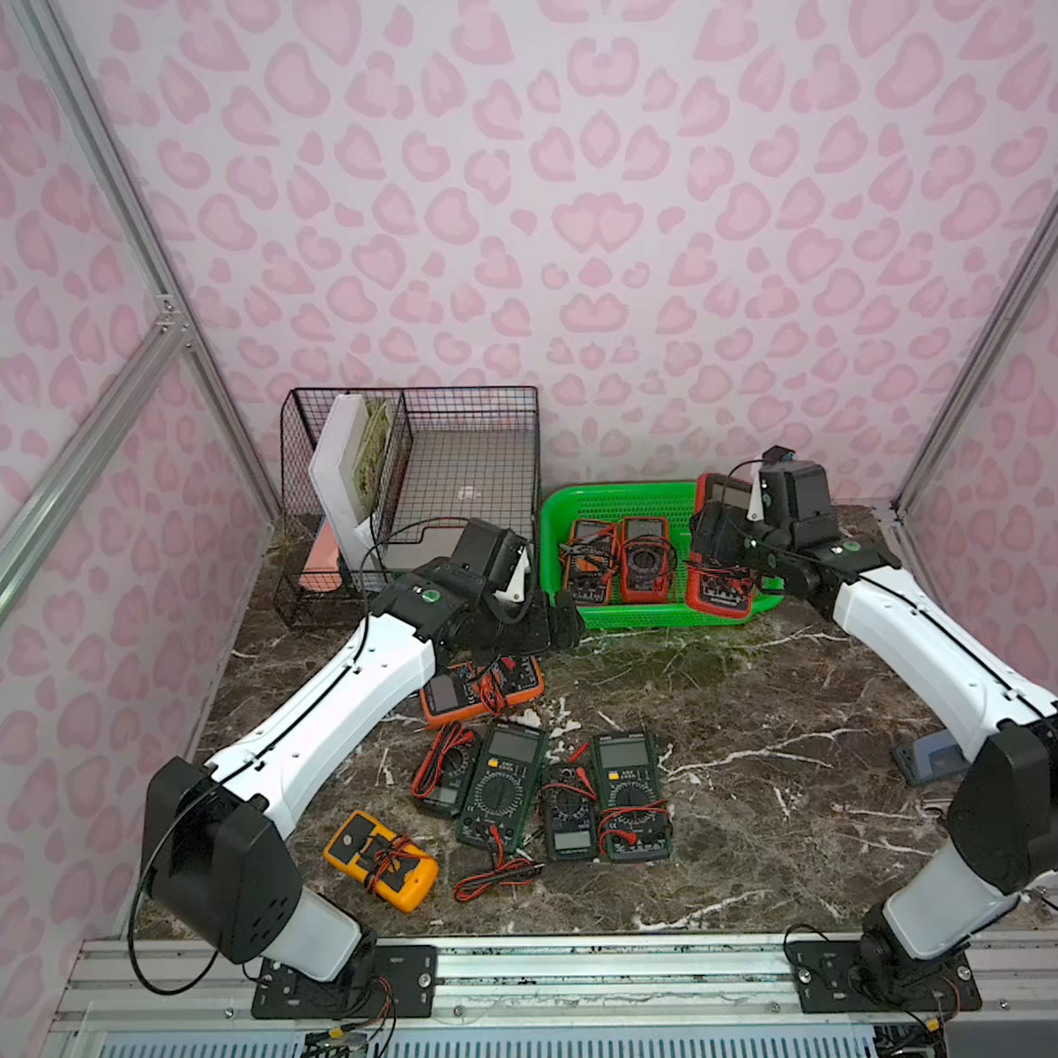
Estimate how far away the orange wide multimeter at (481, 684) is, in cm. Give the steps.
Actual size ≈ 18.5 cm
Endpoints: (420, 705), (542, 664)
Size in the image = √((542 - 420)² + (705 - 664)²) = 129 px
Focal length ≈ 660 px
Distance = focal length × actual size / size in the image = 660 × 18.5 / 129 = 94.7 cm
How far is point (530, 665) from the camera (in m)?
0.973
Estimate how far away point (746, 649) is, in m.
1.037
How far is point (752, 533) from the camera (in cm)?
75.6
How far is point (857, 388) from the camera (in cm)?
107.9
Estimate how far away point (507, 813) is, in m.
0.851
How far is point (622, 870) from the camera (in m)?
0.830
